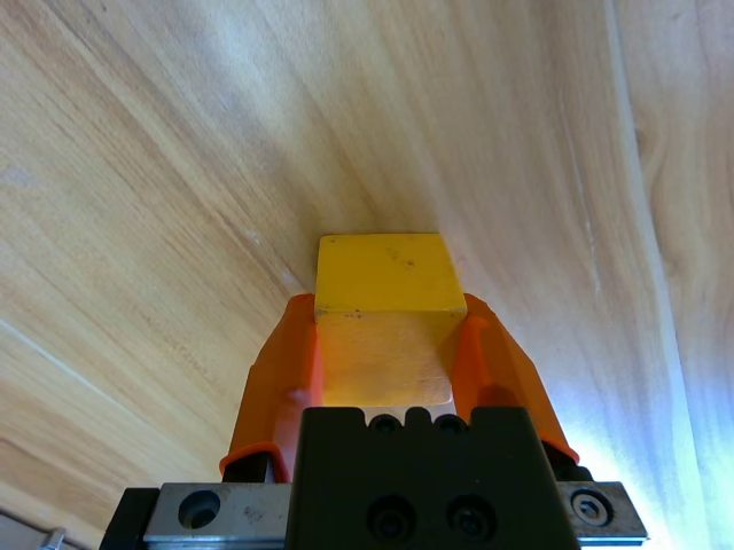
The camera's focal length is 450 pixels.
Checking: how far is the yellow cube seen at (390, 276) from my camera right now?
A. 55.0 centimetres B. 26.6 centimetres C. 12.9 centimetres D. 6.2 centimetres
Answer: C
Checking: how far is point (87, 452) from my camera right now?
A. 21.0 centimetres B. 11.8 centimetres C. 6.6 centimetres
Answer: A
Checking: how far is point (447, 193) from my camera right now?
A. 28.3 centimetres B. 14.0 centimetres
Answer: B
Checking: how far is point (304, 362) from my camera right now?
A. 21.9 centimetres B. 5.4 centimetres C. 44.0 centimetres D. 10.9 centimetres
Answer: D
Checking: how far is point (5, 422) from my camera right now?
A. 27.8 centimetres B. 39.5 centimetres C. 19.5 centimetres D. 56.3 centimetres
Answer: C
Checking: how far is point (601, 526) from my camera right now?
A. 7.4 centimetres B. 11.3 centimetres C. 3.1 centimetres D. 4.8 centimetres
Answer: A
